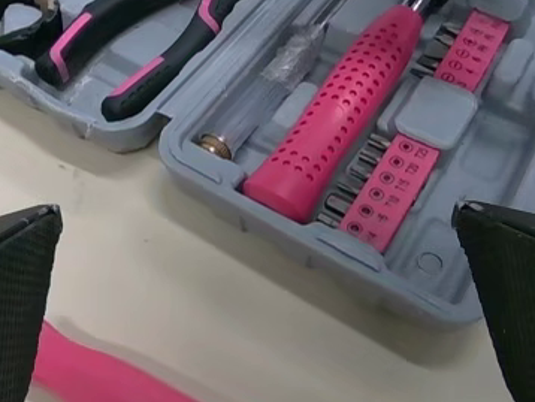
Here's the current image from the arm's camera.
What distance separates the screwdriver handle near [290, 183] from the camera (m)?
0.193
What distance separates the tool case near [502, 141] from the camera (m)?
0.221
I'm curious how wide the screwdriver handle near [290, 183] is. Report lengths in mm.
21
